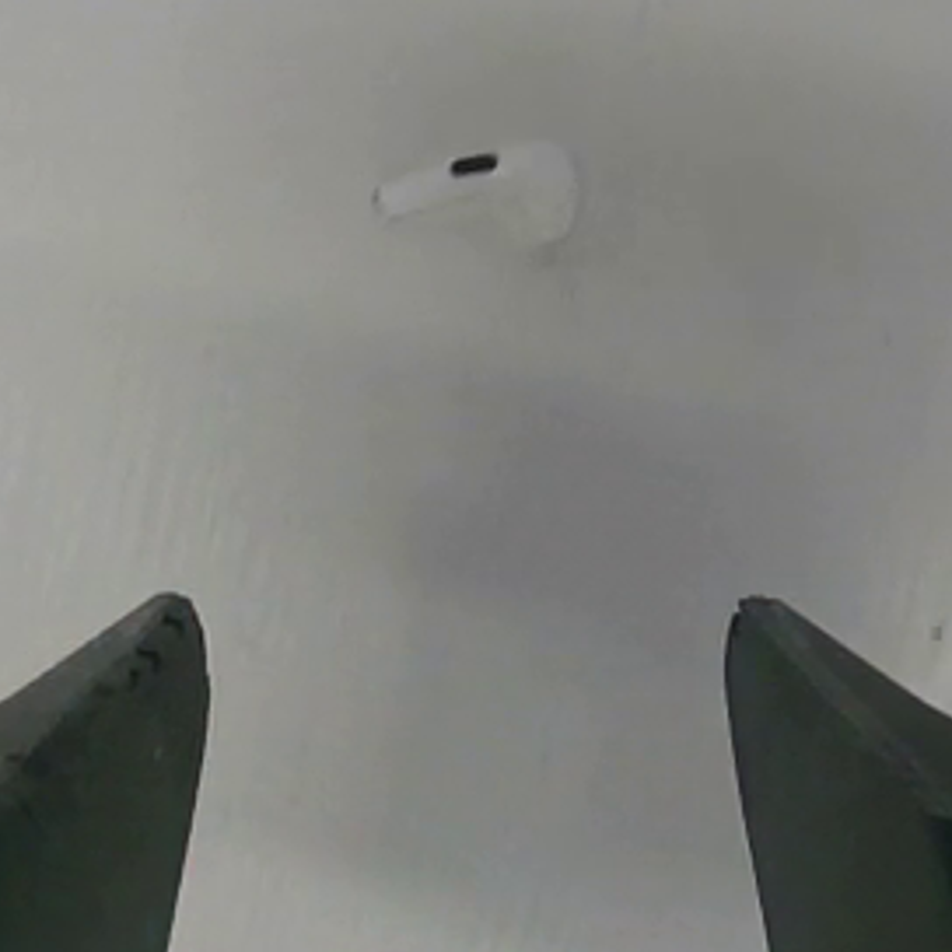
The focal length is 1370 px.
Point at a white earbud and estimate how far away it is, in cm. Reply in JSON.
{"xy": [519, 180], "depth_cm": 22.4}
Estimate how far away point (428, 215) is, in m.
0.227
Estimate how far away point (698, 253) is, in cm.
21.9
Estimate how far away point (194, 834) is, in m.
0.232
